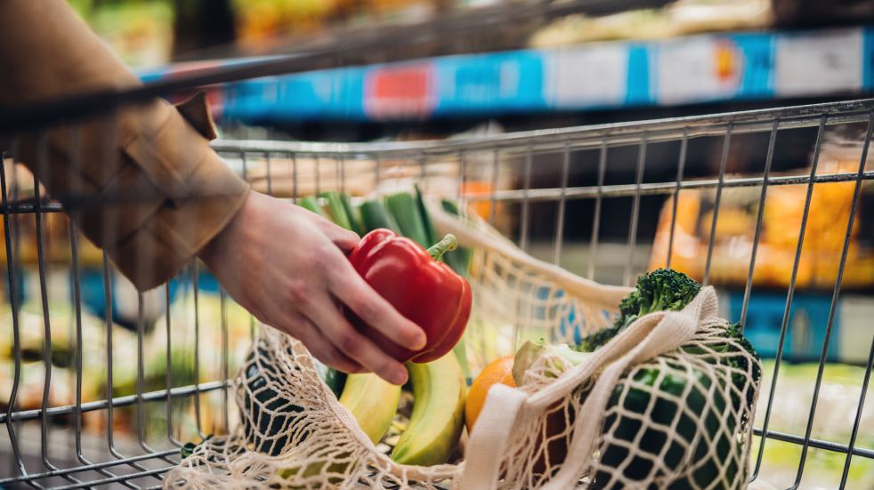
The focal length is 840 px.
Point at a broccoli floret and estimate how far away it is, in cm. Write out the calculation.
Pixel: (646, 302)
Edge pixels: (577, 348), (688, 276)
Apparent size = √((688 − 577)² + (348 − 276)²) = 132 px
Real size ≈ 8.5 cm
Distance from the camera = focal length × real size ÷ apparent size = 840 × 8.5 ÷ 132 = 54.1 cm
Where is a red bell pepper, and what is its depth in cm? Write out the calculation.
Pixel: (414, 291)
Edge pixels: (373, 230), (451, 348)
Apparent size = √((451 − 373)² + (348 − 230)²) = 141 px
Real size ≈ 8.5 cm
Distance from the camera = focal length × real size ÷ apparent size = 840 × 8.5 ÷ 141 = 50.6 cm
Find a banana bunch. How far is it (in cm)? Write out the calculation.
Pixel: (425, 413)
Edge pixels: (340, 403), (464, 413)
Apparent size = √((464 − 340)² + (413 − 403)²) = 124 px
Real size ≈ 8.6 cm
Distance from the camera = focal length × real size ÷ apparent size = 840 × 8.6 ÷ 124 = 58.3 cm
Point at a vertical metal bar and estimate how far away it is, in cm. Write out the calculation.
Pixel: (788, 300)
Edge pixels: (753, 478), (822, 118)
Apparent size = √((822 − 753)² + (478 − 118)²) = 367 px
Real size ≈ 24.1 cm
Distance from the camera = focal length × real size ÷ apparent size = 840 × 24.1 ÷ 367 = 55.2 cm
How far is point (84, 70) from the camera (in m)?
0.42
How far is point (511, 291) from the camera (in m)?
0.74
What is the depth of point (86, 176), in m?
0.39
